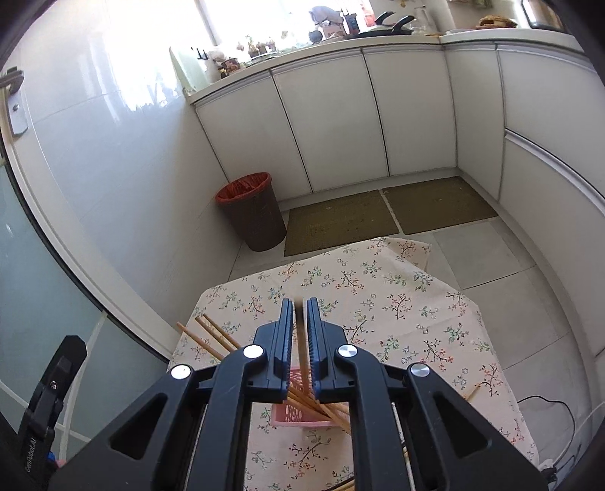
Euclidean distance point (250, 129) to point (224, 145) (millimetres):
157
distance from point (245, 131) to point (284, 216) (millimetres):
492
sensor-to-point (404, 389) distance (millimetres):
62
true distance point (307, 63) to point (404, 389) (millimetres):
1069
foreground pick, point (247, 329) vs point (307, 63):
point (247, 329)
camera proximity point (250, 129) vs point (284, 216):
point (250, 129)
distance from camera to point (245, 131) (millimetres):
967
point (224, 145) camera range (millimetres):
1018
